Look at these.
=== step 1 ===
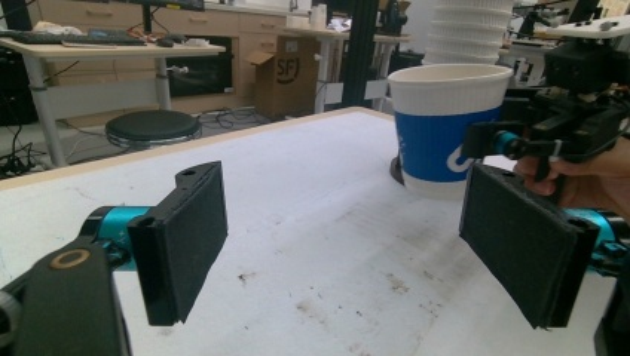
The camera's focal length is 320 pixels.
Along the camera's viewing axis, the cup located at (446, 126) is 23.1 cm out.
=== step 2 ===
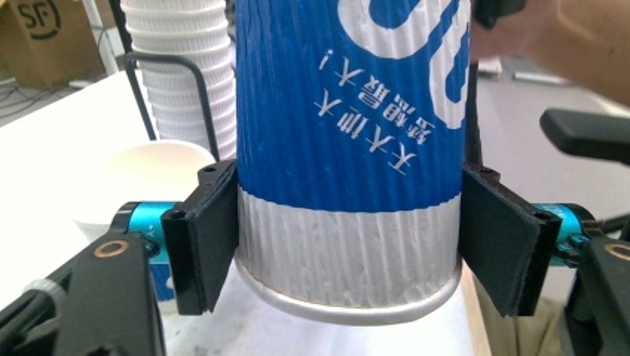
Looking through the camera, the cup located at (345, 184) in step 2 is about 7.2 cm away.
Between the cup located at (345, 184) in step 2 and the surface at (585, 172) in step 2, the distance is 177.0 cm.
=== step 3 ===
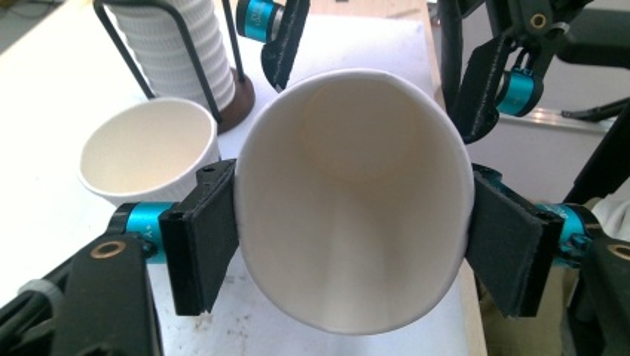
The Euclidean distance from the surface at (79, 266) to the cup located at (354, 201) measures 10.4 cm.
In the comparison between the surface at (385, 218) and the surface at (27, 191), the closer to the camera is the surface at (385, 218).
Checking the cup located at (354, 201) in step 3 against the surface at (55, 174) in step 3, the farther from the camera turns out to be the surface at (55, 174) in step 3.
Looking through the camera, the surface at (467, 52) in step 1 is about 33.3 cm away.
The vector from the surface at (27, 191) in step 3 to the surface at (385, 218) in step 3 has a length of 32.5 cm.
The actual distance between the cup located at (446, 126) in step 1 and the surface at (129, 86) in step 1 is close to 190.7 cm.
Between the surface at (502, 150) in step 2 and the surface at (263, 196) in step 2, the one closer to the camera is the surface at (263, 196) in step 2.
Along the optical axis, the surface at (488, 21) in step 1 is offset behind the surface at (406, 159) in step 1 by 5.5 cm.
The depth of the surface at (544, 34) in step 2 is 21.0 cm.
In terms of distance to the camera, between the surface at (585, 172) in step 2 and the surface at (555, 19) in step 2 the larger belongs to the surface at (585, 172) in step 2.
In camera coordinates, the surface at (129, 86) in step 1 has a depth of 172.7 cm.
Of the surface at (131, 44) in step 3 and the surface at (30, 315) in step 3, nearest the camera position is the surface at (30, 315) in step 3.
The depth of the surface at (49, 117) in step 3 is 34.2 cm.
